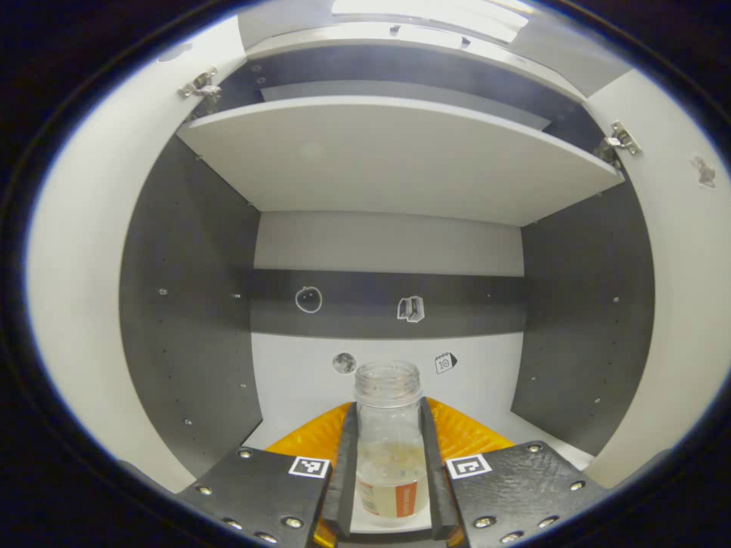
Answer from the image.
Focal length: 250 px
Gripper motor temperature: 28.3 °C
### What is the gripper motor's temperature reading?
The gripper motor temperature reads 28.3 °C.

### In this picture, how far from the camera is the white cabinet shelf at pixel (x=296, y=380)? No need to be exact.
Looks like 37 cm.

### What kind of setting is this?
Inside an open cabinet

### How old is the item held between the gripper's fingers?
Can't tell from the photo

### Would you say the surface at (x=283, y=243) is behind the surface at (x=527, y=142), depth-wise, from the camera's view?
Yes

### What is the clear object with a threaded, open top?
It is a clear jar with no lid on it.

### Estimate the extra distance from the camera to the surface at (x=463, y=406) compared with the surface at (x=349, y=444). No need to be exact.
29 cm more distance.

